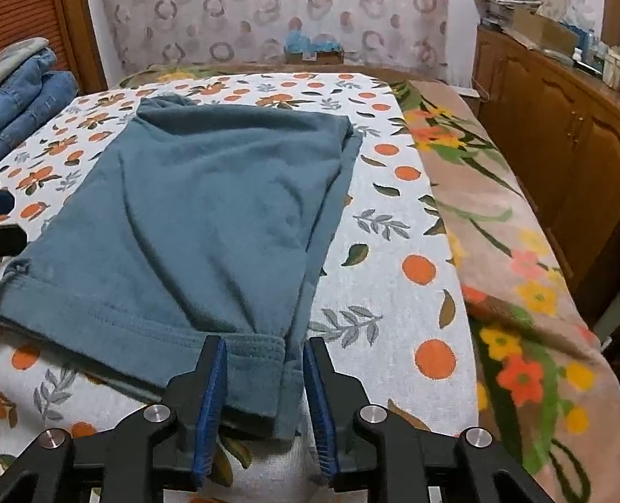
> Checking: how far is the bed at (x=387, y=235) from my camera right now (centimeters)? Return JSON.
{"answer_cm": 23.6}
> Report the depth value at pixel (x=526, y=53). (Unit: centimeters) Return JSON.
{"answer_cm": 127.6}
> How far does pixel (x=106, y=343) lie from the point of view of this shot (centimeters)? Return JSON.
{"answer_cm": 15.8}
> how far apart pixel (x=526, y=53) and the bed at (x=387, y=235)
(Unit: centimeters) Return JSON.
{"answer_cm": 173.0}
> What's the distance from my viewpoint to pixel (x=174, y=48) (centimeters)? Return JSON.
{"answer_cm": 193.1}
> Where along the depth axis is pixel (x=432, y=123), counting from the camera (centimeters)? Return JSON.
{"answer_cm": 102.0}
